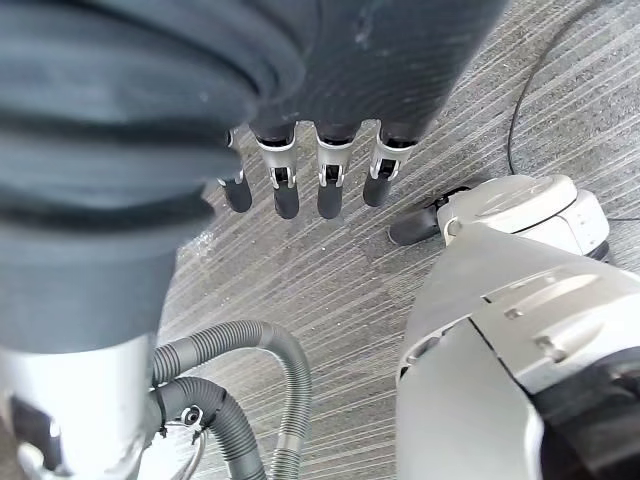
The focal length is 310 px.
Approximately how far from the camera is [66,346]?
7.3cm

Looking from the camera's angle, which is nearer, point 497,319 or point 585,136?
point 497,319

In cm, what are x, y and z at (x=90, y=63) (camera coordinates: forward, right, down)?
(4.4, -2.9, -2.7)

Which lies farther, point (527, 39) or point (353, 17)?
point (527, 39)

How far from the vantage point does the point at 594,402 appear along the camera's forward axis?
0.348 ft

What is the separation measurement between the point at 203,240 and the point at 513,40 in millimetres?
736

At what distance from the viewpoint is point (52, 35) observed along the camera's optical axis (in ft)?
0.133

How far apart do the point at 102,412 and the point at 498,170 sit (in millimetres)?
615

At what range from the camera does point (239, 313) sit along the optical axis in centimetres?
83.7

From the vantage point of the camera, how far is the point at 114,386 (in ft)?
0.391

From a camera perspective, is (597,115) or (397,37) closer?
(397,37)

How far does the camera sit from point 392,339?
68.5cm

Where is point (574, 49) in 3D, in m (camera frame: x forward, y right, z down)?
(0.463, 0.404, -0.311)

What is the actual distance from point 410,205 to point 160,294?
57.9 centimetres

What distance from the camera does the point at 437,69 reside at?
7.7 centimetres

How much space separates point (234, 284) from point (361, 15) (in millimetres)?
790

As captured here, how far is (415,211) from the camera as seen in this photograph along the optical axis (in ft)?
1.980
